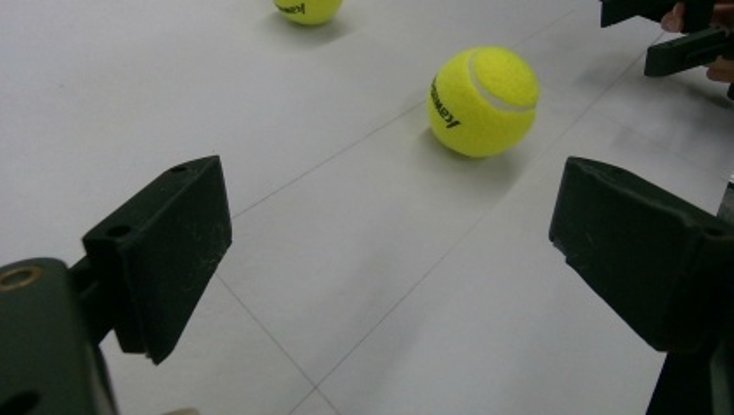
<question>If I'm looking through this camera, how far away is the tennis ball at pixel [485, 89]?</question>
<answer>Approx. 206 mm</answer>
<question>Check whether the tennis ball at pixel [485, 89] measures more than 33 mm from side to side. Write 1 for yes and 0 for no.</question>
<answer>1</answer>
